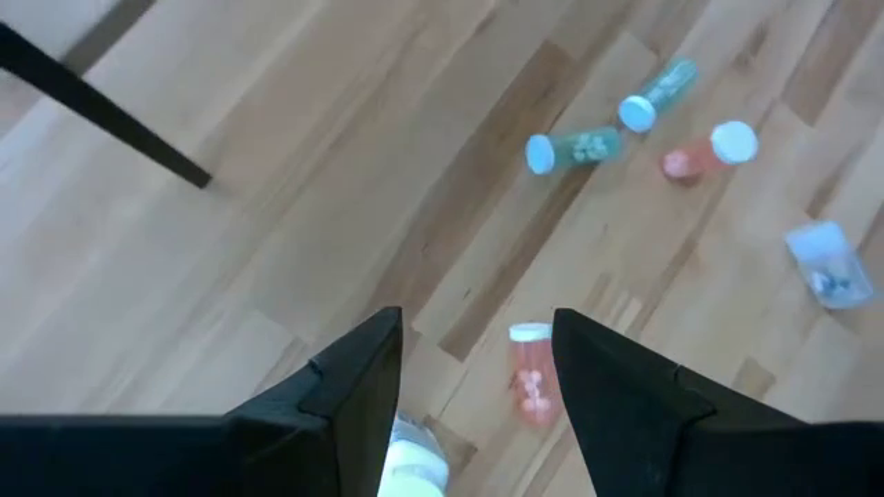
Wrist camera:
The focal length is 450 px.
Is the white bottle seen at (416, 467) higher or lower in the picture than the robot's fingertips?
lower
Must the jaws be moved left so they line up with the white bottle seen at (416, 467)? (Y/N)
Y
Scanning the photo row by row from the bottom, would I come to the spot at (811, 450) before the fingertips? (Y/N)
Y
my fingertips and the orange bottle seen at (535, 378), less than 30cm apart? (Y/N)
Y
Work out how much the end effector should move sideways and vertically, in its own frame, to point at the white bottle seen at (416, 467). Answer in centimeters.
left by 2.5cm, down by 12.5cm
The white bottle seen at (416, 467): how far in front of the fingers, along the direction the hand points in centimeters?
7.9cm
